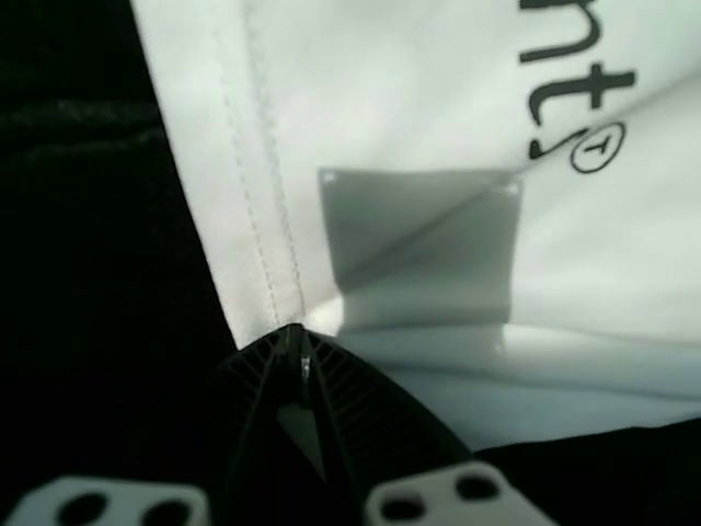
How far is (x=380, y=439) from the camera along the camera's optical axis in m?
0.089

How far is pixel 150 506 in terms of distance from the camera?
69 millimetres

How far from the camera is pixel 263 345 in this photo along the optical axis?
118 millimetres

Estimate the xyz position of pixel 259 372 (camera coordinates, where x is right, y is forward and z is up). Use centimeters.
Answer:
(-1.7, 10.9, -2.5)

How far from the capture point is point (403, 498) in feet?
0.240

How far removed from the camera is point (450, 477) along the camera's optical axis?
0.076 meters

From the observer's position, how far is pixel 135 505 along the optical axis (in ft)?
0.227

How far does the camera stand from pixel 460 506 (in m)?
0.071

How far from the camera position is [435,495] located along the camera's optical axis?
0.073 metres

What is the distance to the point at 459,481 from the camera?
0.076 m
